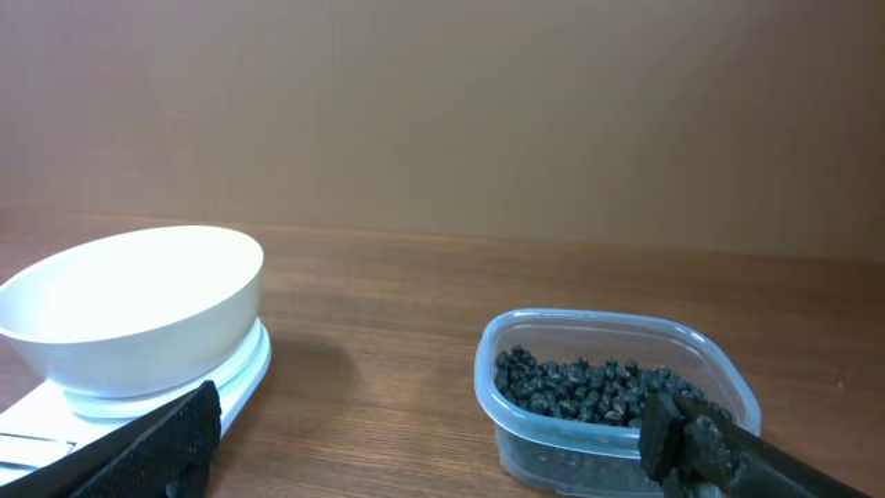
- Select left or right: which side of the white bowl at pixel (130, 311) is the hand on in the photo?
(1) left
(2) right
- (2) right
- To place the white bowl at pixel (130, 311) at the scale at pixel (57, 419), would a person move it down or up in the picture?
(1) up
(2) down
- (2) down
- Does moving the gripper forward 60 centimeters result in the fingertips stopping short of the white bowl at pixel (130, 311)?
(1) Yes
(2) No
- (2) No
- If the robot moves its gripper to the right, does the gripper move away from the scale at pixel (57, 419)?
(1) Yes
(2) No
- (1) Yes
